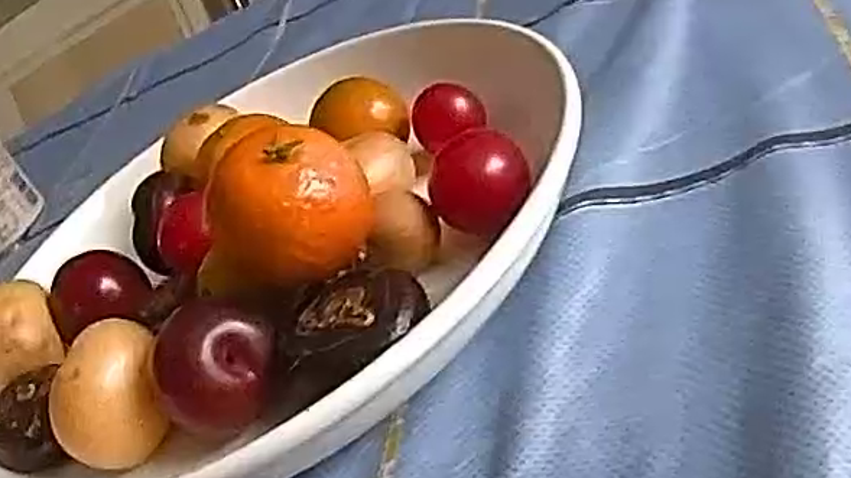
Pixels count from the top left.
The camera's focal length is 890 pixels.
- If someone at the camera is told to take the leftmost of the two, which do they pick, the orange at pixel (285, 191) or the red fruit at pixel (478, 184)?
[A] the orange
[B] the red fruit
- [A] the orange
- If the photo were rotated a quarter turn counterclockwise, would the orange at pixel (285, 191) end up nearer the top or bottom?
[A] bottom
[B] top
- [A] bottom
